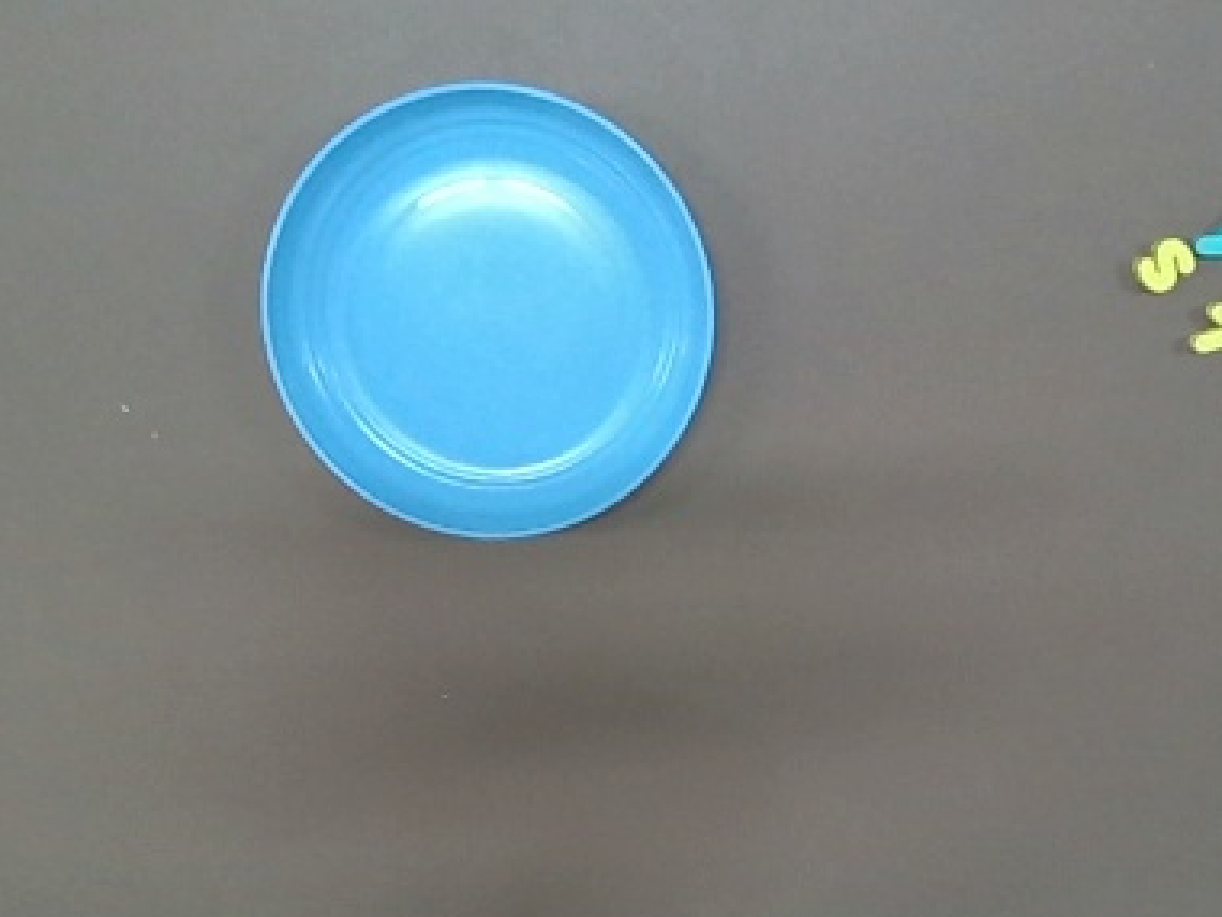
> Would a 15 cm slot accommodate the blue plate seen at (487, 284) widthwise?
No.
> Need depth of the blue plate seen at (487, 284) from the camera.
Around 55.8 cm.
